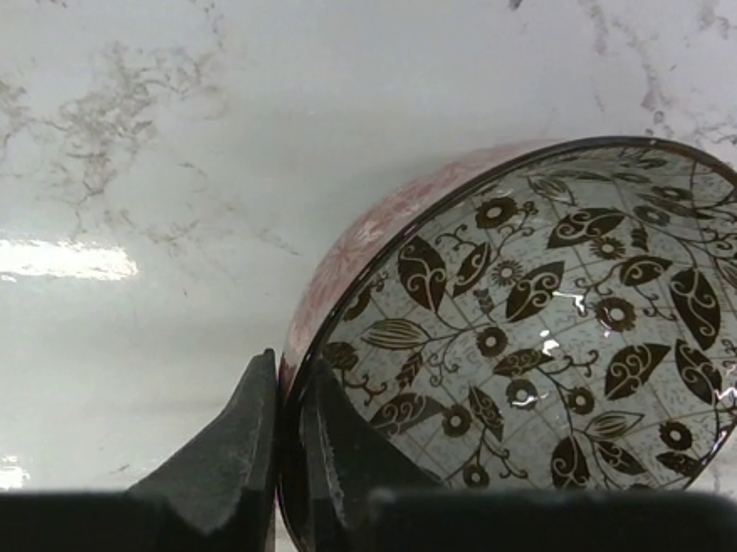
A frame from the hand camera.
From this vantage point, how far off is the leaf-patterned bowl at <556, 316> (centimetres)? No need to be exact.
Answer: 19 cm, roughly.
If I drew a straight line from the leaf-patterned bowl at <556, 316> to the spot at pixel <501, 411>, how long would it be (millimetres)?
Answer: approx 30 mm
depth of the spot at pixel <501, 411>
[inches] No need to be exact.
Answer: Approximately 7 in.
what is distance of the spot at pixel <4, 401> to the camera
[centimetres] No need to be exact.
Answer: 19 cm or so.
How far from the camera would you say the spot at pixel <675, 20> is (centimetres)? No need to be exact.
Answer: It's about 20 cm away.
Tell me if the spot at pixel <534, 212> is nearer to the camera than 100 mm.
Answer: Nope.
